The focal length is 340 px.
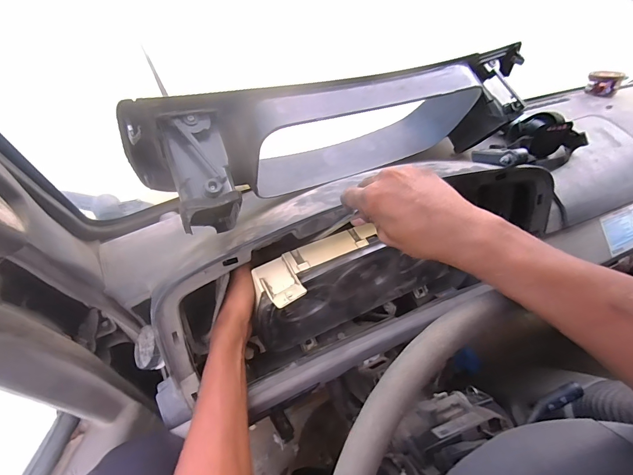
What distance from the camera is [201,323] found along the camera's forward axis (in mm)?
464

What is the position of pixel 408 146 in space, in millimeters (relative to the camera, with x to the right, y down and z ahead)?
(156, -154, 580)

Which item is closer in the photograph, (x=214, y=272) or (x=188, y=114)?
(x=188, y=114)

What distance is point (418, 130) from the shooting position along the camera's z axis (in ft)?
1.945

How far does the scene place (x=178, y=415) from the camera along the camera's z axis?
0.411m

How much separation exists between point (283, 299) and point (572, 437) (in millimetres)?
346

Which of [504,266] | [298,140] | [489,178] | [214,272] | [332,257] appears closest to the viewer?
[504,266]

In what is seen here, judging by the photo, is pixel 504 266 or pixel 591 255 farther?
pixel 591 255

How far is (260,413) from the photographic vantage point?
461mm

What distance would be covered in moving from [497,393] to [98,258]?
2.813ft

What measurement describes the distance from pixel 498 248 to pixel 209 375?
0.324 metres

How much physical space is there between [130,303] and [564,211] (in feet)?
2.227

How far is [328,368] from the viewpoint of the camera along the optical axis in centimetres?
46.1

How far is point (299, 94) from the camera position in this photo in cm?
36.7

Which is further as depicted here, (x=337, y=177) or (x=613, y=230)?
(x=613, y=230)

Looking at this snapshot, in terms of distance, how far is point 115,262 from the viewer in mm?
463

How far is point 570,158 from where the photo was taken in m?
0.634

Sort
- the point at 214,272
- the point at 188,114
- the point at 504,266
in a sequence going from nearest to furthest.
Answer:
1. the point at 504,266
2. the point at 188,114
3. the point at 214,272

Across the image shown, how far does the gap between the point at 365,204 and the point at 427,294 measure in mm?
387

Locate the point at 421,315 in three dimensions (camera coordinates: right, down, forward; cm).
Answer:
(15.3, 11.4, 50.4)

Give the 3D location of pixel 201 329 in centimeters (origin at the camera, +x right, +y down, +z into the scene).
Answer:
(-15.6, 12.4, 46.7)

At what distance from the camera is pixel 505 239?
11.54 inches

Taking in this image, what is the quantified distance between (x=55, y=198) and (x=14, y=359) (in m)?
0.175
